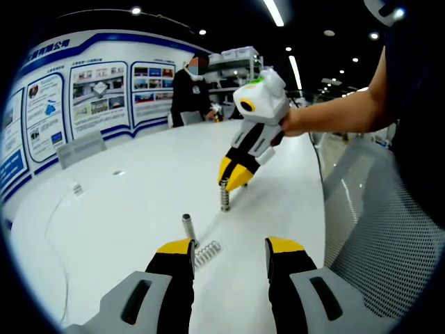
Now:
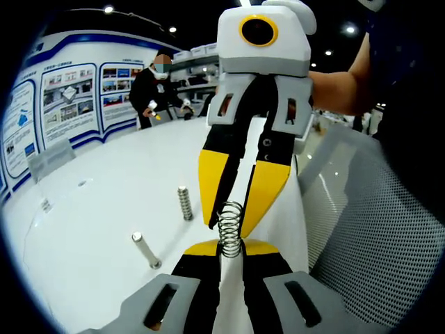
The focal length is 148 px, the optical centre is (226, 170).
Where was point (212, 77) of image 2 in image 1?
[243, 80]
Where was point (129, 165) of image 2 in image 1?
[165, 160]
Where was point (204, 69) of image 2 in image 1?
[235, 72]
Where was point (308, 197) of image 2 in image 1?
[330, 201]
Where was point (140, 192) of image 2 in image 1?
[179, 184]
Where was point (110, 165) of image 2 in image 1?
[146, 158]
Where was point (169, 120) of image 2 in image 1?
[201, 120]
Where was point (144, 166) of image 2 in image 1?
[180, 162]
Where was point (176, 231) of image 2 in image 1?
[214, 218]
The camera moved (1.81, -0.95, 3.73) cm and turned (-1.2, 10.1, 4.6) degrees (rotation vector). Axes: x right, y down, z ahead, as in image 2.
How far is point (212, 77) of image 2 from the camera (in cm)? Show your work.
Match in image 1: (243, 80)
Lens distortion: too large to triangulate
Depth by eye: about 226.8 cm
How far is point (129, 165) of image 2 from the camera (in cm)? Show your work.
Match in image 1: (165, 160)
Lens distortion: too large to triangulate
Depth by eye: about 42.4 cm
